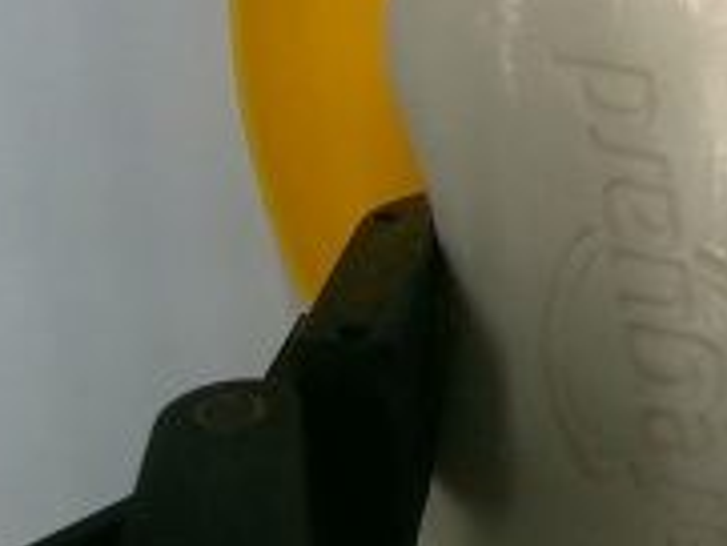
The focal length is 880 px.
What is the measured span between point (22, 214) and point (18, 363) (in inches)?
1.17

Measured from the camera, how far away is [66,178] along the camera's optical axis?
0.618ft

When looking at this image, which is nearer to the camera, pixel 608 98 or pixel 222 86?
pixel 608 98

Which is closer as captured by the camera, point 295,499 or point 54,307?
point 295,499

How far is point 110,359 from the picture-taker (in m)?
0.192

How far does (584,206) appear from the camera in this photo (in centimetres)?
7.8

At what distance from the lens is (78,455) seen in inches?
7.68

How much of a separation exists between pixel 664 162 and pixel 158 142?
0.423 feet

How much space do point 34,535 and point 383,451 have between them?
14.4cm

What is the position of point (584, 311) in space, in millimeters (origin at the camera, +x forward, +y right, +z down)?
(80, 21, 4)

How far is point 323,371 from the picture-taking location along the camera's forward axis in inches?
2.94

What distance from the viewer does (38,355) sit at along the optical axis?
0.635 feet

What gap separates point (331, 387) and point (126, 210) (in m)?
0.123

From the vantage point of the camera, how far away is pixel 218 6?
0.591 feet

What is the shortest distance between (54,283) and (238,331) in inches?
1.48

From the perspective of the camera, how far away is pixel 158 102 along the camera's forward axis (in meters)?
0.184

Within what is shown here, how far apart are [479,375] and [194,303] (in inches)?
4.33

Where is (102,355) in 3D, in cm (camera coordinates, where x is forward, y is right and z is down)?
(19.2, -5.1, 1.6)

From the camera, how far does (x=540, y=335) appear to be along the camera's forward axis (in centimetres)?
8.2

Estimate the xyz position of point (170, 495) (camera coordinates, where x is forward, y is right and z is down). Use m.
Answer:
(0.065, -0.012, 0.015)
